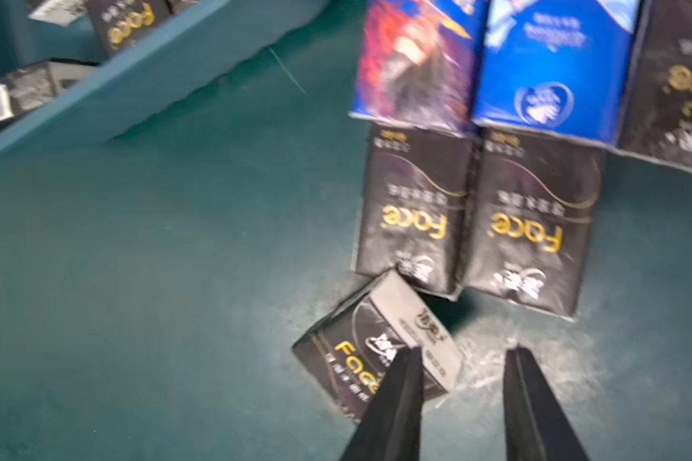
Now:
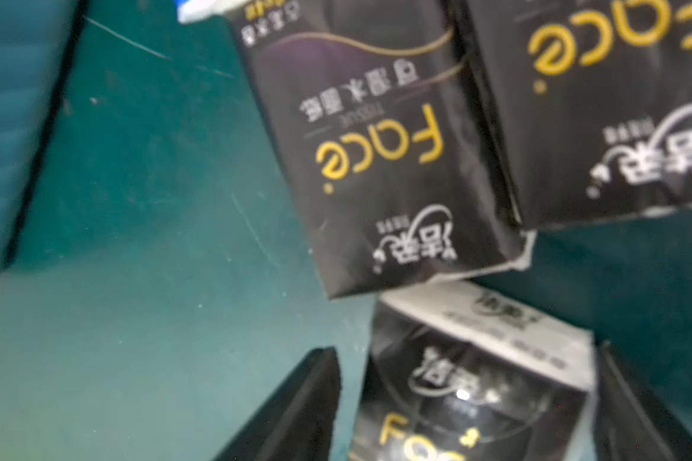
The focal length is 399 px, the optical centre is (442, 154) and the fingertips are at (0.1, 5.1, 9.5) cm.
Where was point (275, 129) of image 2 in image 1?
[370, 186]
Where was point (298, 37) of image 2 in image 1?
[402, 158]
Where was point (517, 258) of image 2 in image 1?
[450, 294]
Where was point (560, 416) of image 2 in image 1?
[430, 393]
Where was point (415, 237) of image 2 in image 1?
[412, 266]
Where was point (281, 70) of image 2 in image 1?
[386, 165]
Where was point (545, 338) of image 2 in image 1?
[443, 353]
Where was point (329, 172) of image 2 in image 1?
[387, 219]
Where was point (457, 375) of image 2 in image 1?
[391, 350]
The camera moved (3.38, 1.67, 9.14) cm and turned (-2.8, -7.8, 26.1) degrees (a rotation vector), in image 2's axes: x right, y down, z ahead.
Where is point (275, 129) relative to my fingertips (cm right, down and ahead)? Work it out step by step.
In image 1: (370, 186)
Lens distortion: small
Corrected for the turn = (370, 186) rotated by (2.8, 7.8, -26.1) degrees = (440, 183)
Disparity in x = 440 - 275 = 165 px
Pixels from centre = 440 - 442 = -2 px
Depth = (focal length * move right - pixels from centre * move ahead) / disparity = (399 * 3.38 - (-2) * 9.14) / 165 = (1348.62 - (-18.28)) / 165 = 1366.9 / 165 = 8.3 cm
Right of the camera = (x - centre x) * depth / focal length = (275 - 442) * 8.3 / 399 = -3.5 cm
Down from the camera = (y - centre y) * depth / focal length = (129 - 154) * 8.3 / 399 = -0.5 cm
From the fingertips = (right, down, depth) - fingertips = (-3.5, -0.5, 8.3) - (0.1, 5.1, 9.5) = (-3.6, -5.6, -1.2) cm
Between the fingers? no
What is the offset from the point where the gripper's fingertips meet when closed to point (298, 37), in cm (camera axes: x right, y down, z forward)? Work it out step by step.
In image 1: (402, 158)
Lens distortion: small
Corrected for the turn = (402, 158) rotated by (2.8, 7.8, -26.1) degrees = (456, 144)
Disparity in x = 456 - 298 = 158 px
Pixels from centre = 456 - 442 = 14 px
Depth = (focal length * move right - pixels from centre * move ahead) / disparity = (399 * 3.38 - 14 * 9.14) / 158 = (1348.62 - 127.96) / 158 = 1220.66 / 158 = 7.7 cm
Right of the camera ~ -2.8 cm
Down from the camera ~ -2.1 cm
From the fingertips = (right, down, depth) - fingertips = (-2.8, -2.1, 7.7) - (0.1, 5.1, 9.5) = (-2.9, -7.2, -1.8) cm
Between the fingers? no
